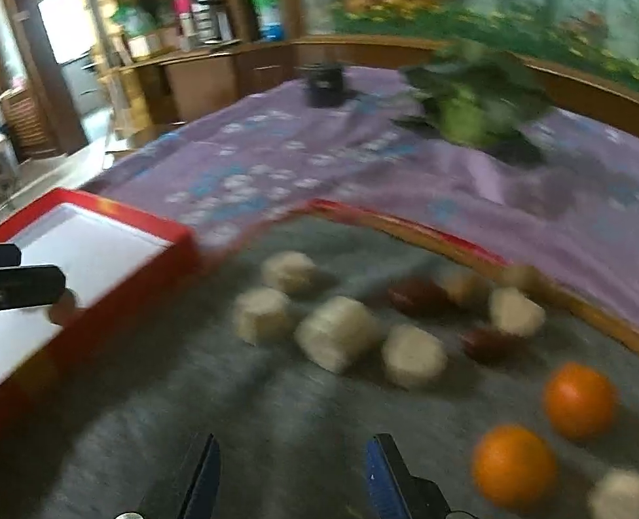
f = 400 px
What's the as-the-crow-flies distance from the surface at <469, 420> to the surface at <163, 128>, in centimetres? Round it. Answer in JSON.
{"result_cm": 171}
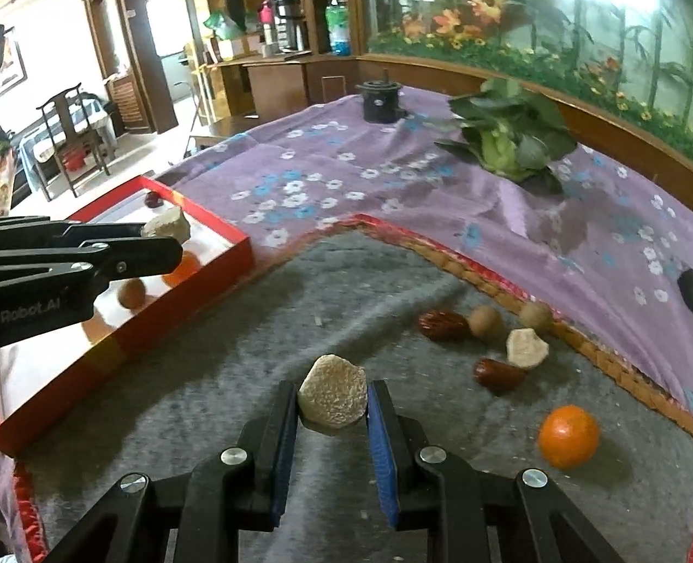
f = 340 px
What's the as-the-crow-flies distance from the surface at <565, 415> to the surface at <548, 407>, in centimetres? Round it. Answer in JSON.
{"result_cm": 3}
